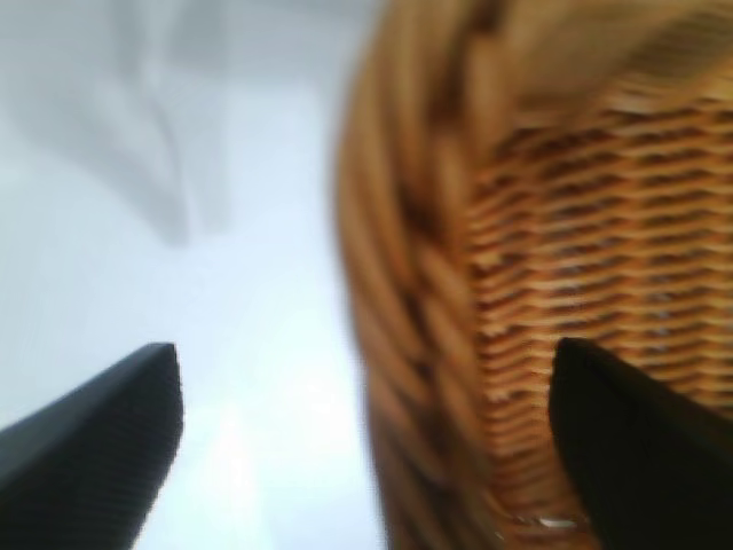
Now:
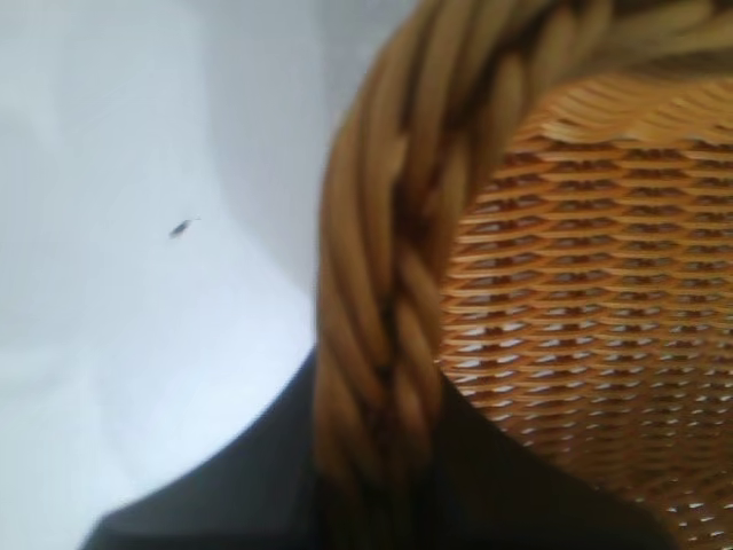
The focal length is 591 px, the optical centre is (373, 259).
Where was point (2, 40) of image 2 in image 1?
out of view
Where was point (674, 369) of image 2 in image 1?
out of view
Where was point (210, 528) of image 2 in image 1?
on the gripper
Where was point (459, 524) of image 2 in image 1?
on the gripper
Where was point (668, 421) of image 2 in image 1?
out of view
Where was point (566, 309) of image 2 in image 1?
out of view
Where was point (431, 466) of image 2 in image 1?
on the gripper
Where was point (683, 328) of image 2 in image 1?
out of view
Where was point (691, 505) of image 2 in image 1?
out of view
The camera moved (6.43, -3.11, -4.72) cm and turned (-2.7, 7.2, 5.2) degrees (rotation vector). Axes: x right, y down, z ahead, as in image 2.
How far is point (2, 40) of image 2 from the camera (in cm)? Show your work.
Same point in image 1: out of view, so can't triangulate
Depth ≈ 17.1 cm
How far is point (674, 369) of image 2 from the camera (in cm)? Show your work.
Same point in image 1: out of view, so can't triangulate
Depth ≈ 16.9 cm
